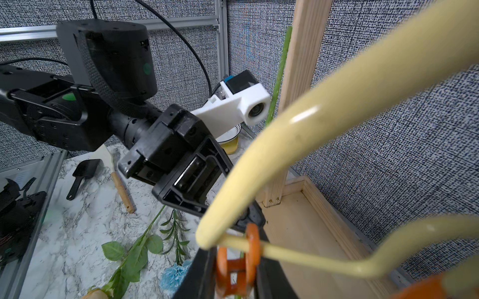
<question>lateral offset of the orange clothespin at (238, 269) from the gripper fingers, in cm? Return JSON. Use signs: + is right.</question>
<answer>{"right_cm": 0.2}</answer>
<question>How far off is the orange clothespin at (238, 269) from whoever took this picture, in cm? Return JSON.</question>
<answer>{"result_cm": 8.1}</answer>
